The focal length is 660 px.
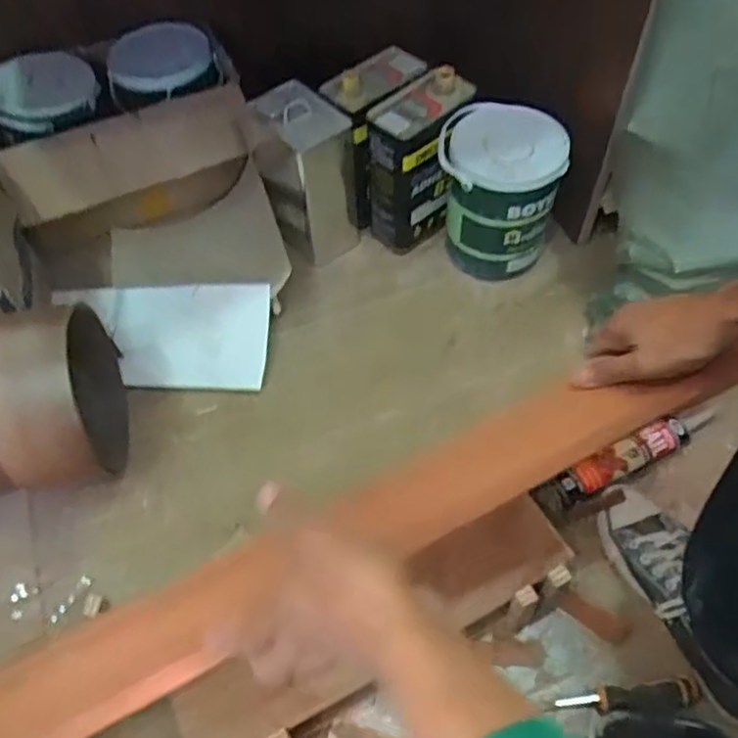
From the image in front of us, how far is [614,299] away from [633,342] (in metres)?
0.39

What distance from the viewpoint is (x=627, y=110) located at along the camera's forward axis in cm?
80.2

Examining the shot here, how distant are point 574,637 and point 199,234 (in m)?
0.82

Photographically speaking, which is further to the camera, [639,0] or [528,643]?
[639,0]

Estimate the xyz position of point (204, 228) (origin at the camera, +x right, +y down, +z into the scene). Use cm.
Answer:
(-27.3, -23.3, 109.6)

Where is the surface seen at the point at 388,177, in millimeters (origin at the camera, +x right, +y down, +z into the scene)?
(29, -294, 1016)

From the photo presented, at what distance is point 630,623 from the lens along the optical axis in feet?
2.56

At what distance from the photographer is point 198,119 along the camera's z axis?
3.431 feet

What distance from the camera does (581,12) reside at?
1020mm

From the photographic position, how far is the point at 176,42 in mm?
1105

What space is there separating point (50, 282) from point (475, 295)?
0.69 metres

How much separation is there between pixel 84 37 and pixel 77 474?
79.8 centimetres

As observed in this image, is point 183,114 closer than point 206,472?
No

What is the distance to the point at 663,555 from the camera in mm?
780

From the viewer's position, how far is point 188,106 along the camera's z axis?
102.2 cm

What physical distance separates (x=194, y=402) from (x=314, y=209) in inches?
14.11

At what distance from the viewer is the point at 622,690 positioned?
2.437ft

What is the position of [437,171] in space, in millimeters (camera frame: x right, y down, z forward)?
(101, -293, 985)

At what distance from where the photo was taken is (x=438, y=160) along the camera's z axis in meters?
0.96

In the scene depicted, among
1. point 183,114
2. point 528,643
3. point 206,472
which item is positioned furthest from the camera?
point 183,114

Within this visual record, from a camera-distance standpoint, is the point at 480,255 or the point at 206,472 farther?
the point at 480,255

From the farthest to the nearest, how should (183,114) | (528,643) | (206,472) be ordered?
1. (183,114)
2. (206,472)
3. (528,643)

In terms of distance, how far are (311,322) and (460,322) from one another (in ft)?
0.77
